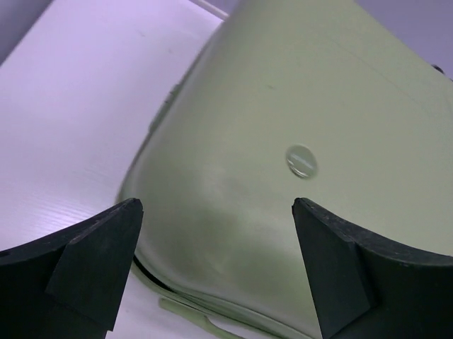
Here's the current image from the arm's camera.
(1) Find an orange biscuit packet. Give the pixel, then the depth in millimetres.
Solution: This image doesn't seem to have an orange biscuit packet in it.
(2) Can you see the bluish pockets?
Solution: no
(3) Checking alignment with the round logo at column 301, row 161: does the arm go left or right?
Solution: right
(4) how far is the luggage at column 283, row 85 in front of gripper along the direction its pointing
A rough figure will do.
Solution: ~138 millimeters
